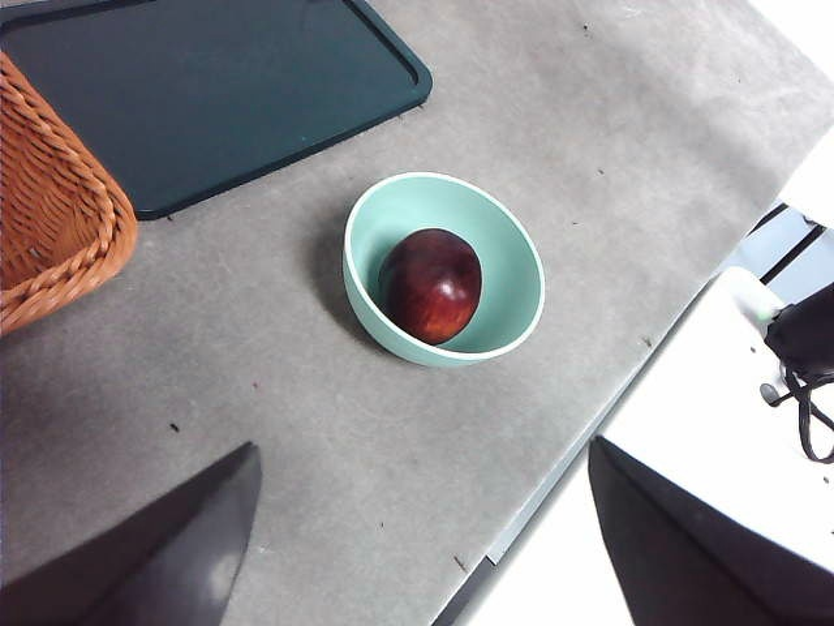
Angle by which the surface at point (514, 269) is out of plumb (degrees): 23 degrees
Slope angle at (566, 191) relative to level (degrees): 0 degrees
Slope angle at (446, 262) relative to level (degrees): 3 degrees
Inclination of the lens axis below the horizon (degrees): 55 degrees
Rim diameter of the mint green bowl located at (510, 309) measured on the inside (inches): 4.5 in
